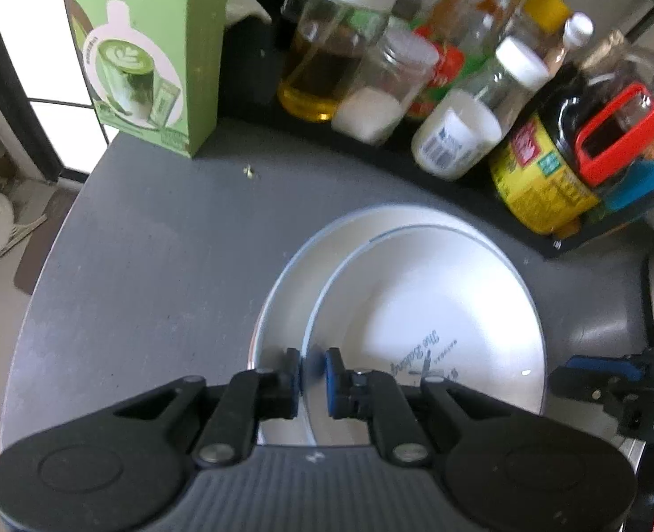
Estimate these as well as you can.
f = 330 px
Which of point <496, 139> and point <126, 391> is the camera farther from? Point <496, 139>
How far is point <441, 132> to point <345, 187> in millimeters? 87 millimetres
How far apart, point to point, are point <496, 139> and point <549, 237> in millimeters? 128 millimetres
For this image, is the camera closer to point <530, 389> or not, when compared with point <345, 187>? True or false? True
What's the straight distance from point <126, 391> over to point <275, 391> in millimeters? 122 millimetres
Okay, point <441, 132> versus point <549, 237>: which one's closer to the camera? Point <441, 132>
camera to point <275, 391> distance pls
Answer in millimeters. 102 millimetres
